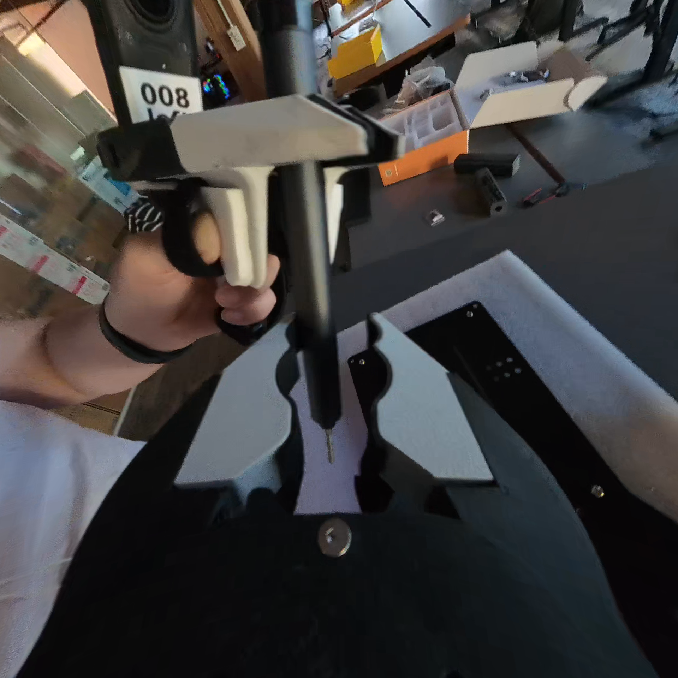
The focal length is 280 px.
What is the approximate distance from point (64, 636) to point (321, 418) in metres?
0.103

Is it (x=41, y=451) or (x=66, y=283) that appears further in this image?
(x=66, y=283)

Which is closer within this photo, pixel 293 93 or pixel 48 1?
pixel 293 93

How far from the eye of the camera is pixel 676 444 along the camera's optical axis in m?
0.163

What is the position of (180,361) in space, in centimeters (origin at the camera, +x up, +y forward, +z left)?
(-17.2, 221.2, 122.9)

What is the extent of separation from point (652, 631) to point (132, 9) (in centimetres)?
36.8

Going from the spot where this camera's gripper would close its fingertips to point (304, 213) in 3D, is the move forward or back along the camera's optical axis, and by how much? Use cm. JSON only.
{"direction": "back", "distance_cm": 5.5}

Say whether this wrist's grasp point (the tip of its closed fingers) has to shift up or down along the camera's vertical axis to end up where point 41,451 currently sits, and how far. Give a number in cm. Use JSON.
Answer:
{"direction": "down", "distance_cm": 10.8}

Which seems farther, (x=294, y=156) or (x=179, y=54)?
(x=179, y=54)

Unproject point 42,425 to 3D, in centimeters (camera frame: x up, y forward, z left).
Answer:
(-7.8, 25.5, 26.6)

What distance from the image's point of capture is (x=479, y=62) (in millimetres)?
992

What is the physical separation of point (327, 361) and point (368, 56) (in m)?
2.161

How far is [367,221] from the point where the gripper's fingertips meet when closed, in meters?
0.916

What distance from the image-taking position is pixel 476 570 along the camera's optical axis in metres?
0.046

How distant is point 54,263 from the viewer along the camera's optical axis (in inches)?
78.39

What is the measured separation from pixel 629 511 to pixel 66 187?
330.5 centimetres

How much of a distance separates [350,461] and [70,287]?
270.1 cm

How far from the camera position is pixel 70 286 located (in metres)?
2.051

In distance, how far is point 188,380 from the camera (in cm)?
205.9

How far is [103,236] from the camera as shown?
93.45 inches

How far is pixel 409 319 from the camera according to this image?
28.0 cm

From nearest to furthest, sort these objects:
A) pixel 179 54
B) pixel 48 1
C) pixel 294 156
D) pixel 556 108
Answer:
pixel 294 156 < pixel 179 54 < pixel 556 108 < pixel 48 1

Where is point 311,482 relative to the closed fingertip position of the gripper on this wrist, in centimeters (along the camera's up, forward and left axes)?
(-13.2, 8.3, 2.1)

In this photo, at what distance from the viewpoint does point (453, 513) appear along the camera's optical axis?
58mm

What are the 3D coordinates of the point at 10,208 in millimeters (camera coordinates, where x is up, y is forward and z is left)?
(847, 1847, 2134)

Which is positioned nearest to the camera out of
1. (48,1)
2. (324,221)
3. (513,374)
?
(324,221)

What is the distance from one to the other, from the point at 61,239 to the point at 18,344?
2.601 m
